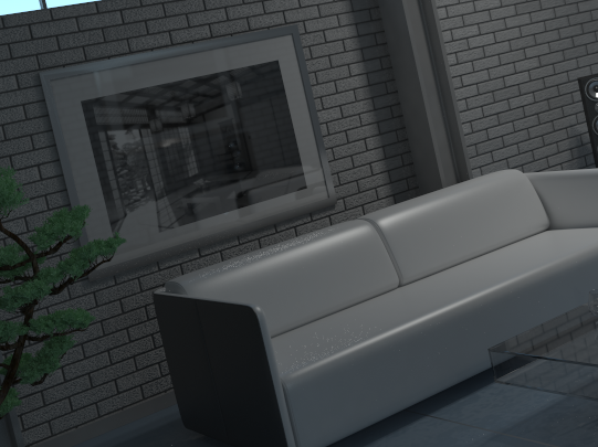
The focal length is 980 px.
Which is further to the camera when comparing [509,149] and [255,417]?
[509,149]

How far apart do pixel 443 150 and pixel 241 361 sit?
2.34 meters

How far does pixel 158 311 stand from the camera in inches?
166

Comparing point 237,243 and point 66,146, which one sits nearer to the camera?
point 66,146

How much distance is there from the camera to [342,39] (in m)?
5.47

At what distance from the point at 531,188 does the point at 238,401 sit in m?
2.19

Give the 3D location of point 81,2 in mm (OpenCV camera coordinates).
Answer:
(-1091, -1106, 4822)

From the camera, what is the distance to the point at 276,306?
14.0ft

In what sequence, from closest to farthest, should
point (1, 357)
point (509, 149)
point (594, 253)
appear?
point (1, 357) < point (594, 253) < point (509, 149)

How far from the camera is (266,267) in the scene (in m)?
4.31

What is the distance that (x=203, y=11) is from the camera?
4.98 metres

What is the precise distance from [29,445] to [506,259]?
2.35 metres

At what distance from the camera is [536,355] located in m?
3.46

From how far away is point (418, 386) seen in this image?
3943mm

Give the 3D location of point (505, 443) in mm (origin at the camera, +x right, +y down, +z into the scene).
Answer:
(730, 774, 3553)

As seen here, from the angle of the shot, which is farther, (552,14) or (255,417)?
(552,14)

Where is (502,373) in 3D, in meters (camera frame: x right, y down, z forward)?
(0.75, 0.55, 3.68)

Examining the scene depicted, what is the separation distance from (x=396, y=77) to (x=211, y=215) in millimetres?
1386

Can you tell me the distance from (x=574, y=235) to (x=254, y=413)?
6.53 feet

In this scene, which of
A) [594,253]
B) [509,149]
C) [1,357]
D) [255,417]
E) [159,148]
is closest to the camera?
[255,417]

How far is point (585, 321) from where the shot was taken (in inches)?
146

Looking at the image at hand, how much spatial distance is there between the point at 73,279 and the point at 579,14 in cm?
454

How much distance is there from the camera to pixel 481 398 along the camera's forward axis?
403 centimetres
